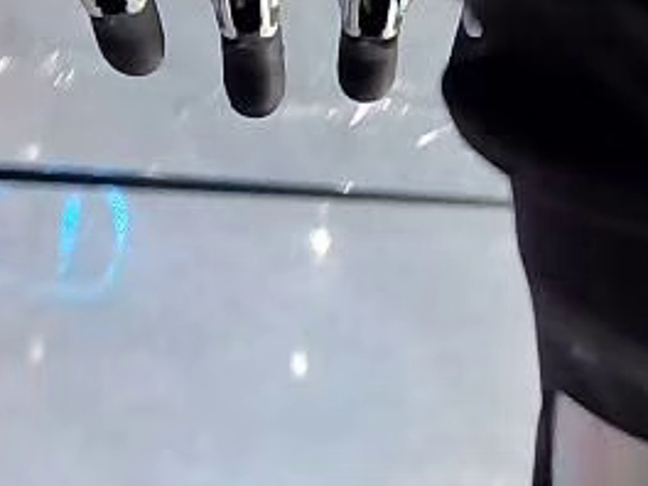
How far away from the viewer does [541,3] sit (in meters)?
0.064

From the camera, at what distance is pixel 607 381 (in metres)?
0.081

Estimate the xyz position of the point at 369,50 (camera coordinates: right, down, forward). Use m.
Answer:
(0.010, -0.042, 0.158)

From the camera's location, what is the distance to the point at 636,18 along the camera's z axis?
0.058 m

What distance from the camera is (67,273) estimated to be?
227mm

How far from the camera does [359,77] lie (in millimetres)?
169

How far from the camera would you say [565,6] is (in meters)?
0.063

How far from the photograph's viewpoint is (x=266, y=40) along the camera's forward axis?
18.1 centimetres

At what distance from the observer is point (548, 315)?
0.083 m

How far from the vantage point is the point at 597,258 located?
7.0 cm
